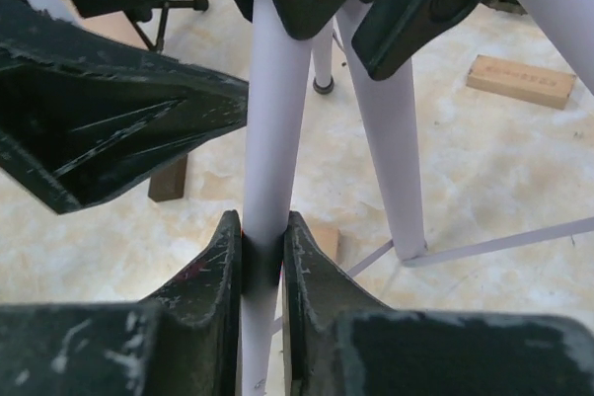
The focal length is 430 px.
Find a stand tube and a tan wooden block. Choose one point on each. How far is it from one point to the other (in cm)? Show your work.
Stand tube: pixel (280, 57), depth: about 8.9 cm
Tan wooden block: pixel (539, 85), depth: about 32.8 cm
Offset in the image plane: about 20.5 cm
Depth offset = 32.8 - 8.9 = 23.9 cm
Straight-line distance = sqrt(offset in the image plane^2 + depth offset^2) = sqrt(20.5^2 + 23.9^2) = 31.5 cm
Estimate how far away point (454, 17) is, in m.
0.090
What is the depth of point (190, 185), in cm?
40.2
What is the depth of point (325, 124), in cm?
38.9
